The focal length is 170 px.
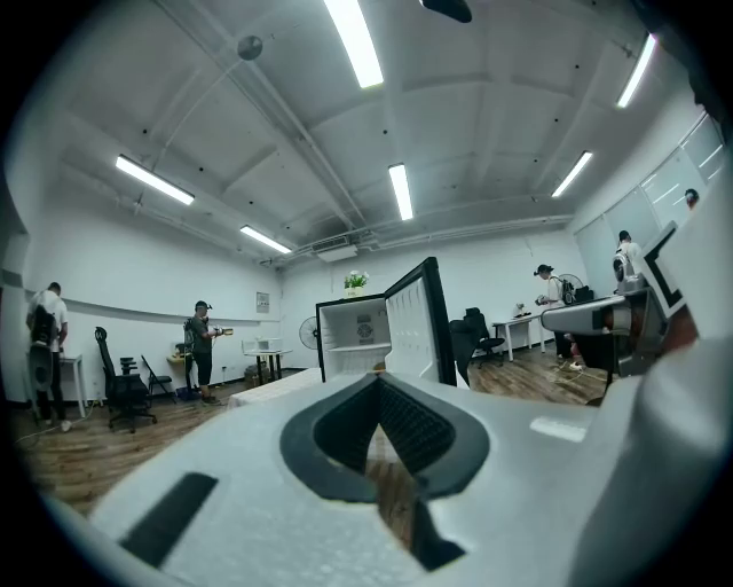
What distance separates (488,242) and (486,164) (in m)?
1.74

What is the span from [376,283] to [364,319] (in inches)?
119.31

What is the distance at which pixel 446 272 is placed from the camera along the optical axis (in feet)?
12.10

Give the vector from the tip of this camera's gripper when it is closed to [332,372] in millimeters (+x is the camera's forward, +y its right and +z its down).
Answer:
(790, -213, 391)

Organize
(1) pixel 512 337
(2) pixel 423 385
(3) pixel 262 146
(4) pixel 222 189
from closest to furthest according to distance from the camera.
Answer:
(2) pixel 423 385 < (3) pixel 262 146 < (4) pixel 222 189 < (1) pixel 512 337

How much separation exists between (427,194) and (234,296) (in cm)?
489.0

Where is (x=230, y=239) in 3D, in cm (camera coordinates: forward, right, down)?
(310.4, -303.8, -116.6)

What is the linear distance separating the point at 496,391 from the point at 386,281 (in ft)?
9.82

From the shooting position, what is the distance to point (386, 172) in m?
2.68

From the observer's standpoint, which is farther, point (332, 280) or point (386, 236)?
point (332, 280)

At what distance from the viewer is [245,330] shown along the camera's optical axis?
361.0 centimetres

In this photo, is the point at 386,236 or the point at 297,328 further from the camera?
the point at 297,328

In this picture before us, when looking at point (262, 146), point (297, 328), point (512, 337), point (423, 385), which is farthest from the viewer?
point (297, 328)

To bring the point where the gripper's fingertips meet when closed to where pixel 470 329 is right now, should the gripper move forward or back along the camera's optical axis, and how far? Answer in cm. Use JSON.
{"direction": "forward", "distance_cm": 153.6}

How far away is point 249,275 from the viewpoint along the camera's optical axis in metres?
3.88

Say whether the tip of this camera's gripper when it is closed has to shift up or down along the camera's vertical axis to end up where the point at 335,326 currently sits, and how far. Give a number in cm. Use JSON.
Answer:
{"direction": "down", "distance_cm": 15.6}

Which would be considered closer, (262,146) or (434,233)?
(262,146)

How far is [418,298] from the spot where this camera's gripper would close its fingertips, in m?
0.41

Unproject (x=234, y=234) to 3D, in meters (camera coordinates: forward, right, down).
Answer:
(3.168, -3.010, -1.286)

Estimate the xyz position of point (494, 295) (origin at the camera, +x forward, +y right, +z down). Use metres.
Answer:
(3.352, 2.756, 0.067)

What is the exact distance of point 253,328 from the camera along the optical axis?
3847mm

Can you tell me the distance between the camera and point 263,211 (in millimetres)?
2933

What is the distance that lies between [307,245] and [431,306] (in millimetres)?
3776

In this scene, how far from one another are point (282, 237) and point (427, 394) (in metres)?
4.44

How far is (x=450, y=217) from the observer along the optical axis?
365.3cm

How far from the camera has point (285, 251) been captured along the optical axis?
3.48m

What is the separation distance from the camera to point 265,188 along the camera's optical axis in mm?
2447
